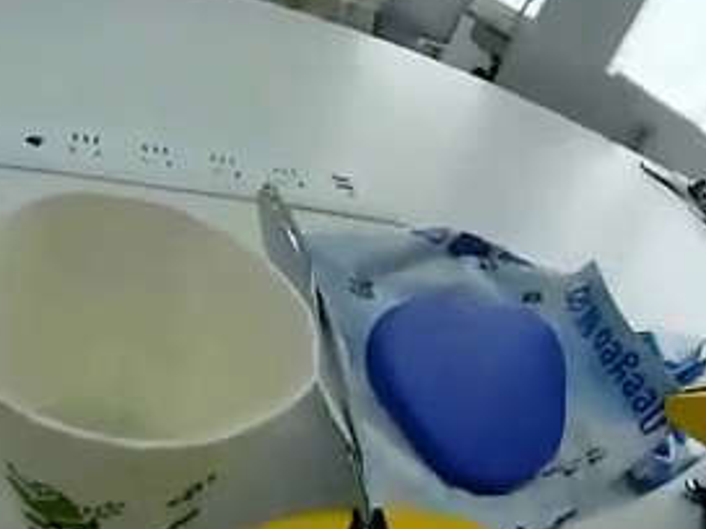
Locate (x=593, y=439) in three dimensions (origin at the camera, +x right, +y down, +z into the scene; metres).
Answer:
(0.105, 0.077, 0.215)

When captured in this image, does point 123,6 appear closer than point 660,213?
Yes

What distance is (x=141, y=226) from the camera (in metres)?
0.118

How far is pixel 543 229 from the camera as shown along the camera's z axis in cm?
47.3

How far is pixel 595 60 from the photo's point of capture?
2.492 m

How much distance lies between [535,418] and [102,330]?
15.9 centimetres

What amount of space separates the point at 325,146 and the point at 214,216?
15.7 cm

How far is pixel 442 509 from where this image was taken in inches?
6.45

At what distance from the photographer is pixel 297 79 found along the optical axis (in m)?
0.516

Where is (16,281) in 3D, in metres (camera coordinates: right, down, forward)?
(-0.071, 0.003, 0.100)

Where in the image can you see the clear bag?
(491,387)

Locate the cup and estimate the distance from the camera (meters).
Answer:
(128, 372), 0.133 meters

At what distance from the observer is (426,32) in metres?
2.726

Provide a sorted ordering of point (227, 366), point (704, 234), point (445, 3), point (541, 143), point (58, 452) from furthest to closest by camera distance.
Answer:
point (445, 3) → point (704, 234) → point (541, 143) → point (227, 366) → point (58, 452)

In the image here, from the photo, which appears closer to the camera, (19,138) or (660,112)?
(19,138)

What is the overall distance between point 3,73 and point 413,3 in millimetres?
2837

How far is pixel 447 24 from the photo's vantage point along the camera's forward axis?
269.5cm

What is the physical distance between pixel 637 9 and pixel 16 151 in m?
2.857

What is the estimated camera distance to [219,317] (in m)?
0.123
